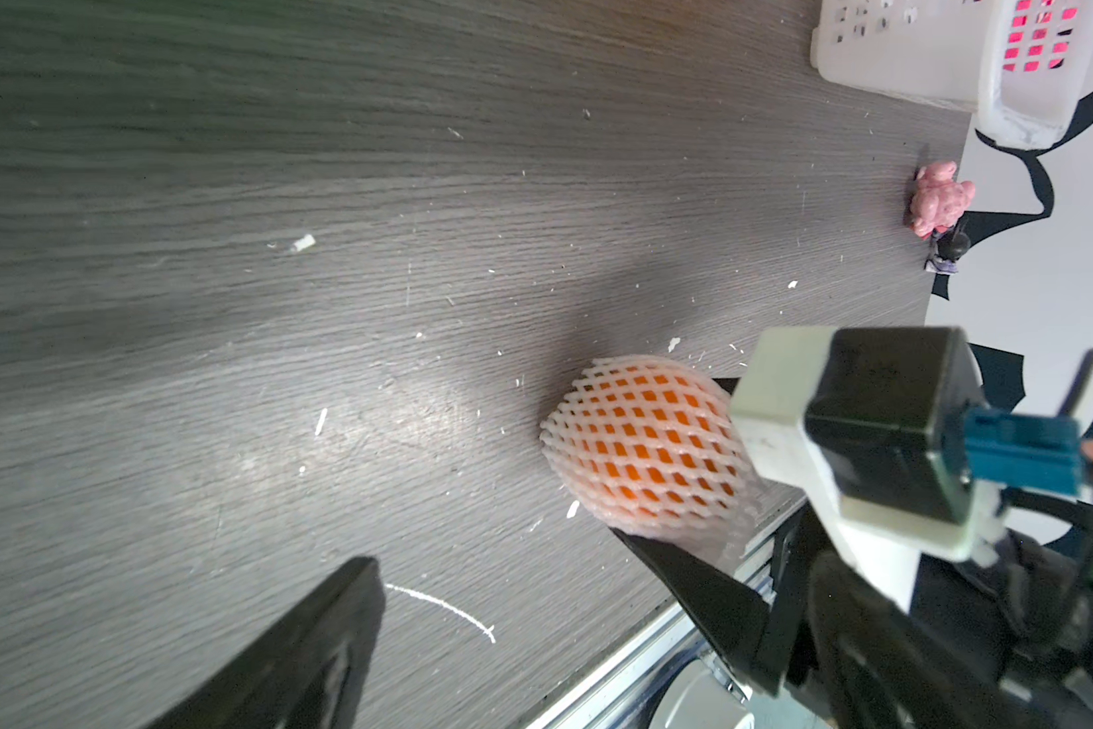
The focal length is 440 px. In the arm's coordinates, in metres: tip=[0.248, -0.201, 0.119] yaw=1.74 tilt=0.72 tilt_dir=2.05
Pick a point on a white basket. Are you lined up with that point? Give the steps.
White basket: pixel (972, 34)
Going straight down, the gripper lands at: (414, 416)
Offset right in the picture ≈ 0.235 m
Offset up in the picture ≈ 0.142 m
Picture right, in the arm's axes = (cos(yaw), sin(yaw)) = (cos(1.74), sin(1.74)) = (-0.168, 0.986)
Picture up, in the arm's axes = (-sin(yaw), cos(yaw)) = (-0.986, -0.168)
Move = offset right * picture right + offset up * picture up = 0.235 * (-0.168, 0.986) + 0.142 * (-0.986, -0.168) = (-0.179, 0.208) m
Goal = tip + move = (0.248, -0.201) + (-0.179, 0.208) = (0.069, 0.007) m
Distance to move = sqrt((-0.179)^2 + 0.208^2) = 0.274 m
Lined up (within 0.02 m)? 0.274 >= 0.02, so no
